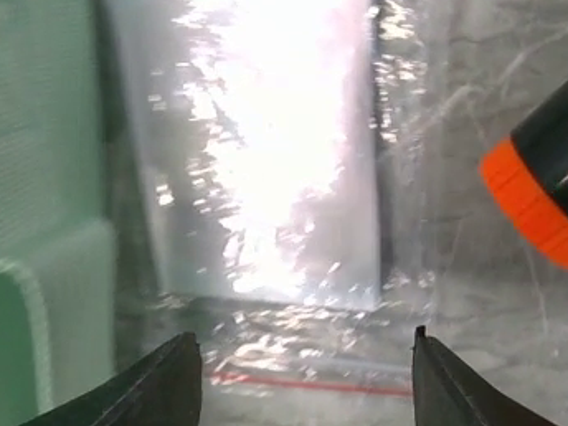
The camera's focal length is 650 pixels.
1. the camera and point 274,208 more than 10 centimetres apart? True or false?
true
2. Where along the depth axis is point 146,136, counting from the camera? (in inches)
7.4 inches
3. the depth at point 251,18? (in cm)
16.7 centimetres
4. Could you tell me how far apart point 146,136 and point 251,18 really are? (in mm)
45 millimetres
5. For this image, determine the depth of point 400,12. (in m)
0.156 metres
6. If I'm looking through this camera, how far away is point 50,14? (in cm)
15.8 centimetres
